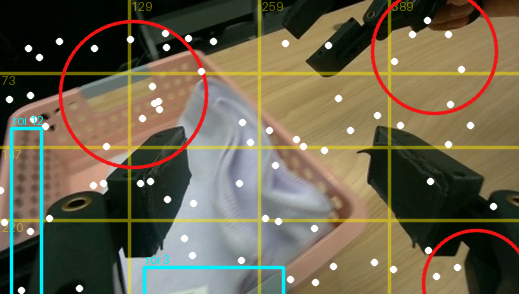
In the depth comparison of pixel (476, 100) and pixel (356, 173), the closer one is pixel (356, 173).
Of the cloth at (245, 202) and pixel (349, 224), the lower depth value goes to pixel (349, 224).
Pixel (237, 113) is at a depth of twenty-four centimetres.
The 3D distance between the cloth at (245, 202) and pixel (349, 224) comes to seven centimetres.
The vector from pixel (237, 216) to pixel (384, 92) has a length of thirty-one centimetres.
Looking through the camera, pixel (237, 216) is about eighteen centimetres away.
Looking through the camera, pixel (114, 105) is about forty-two centimetres away.
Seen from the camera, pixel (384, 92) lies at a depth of thirty-eight centimetres.
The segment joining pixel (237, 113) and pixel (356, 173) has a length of fourteen centimetres.
